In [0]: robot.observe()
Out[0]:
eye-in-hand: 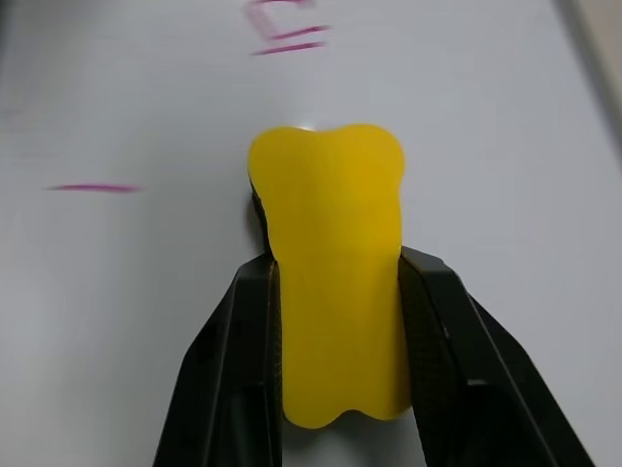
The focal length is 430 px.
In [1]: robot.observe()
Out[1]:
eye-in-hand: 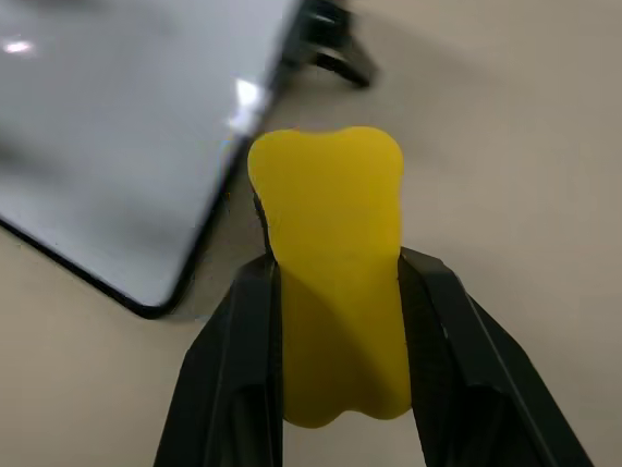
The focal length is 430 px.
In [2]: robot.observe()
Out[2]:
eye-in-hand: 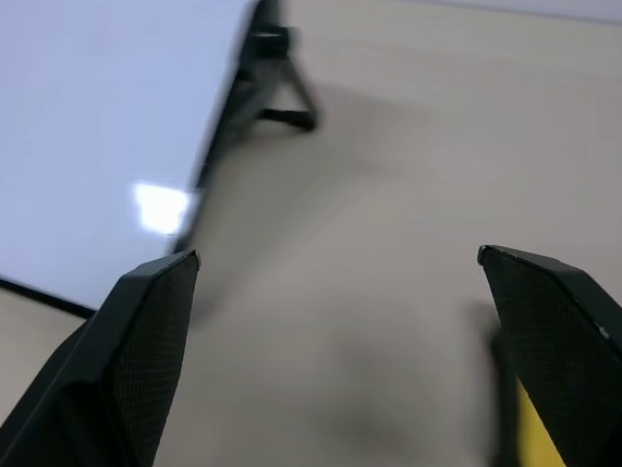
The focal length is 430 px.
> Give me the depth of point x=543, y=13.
35 centimetres
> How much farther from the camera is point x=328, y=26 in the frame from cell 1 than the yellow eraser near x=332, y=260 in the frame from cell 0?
7 centimetres
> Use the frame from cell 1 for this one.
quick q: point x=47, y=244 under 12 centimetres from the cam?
No
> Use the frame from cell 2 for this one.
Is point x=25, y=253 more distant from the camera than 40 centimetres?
No
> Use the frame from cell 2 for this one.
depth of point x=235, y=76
18 centimetres
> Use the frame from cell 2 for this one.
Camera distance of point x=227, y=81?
18 centimetres
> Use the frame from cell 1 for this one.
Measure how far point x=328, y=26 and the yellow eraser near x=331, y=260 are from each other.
11 centimetres
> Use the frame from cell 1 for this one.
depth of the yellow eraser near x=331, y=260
9 centimetres
